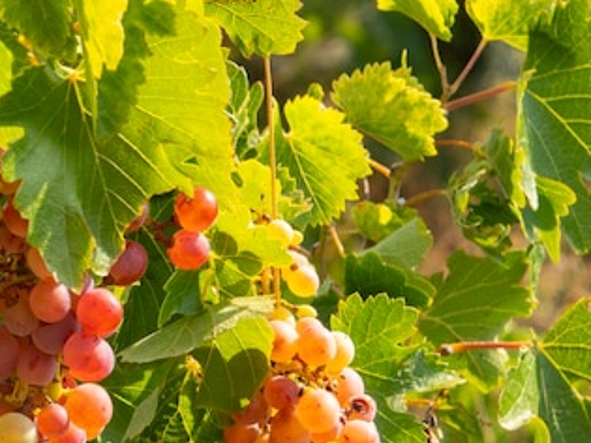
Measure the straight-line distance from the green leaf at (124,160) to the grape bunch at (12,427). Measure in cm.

9.9

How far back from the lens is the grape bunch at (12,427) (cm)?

78.9

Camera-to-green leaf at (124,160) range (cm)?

77.6

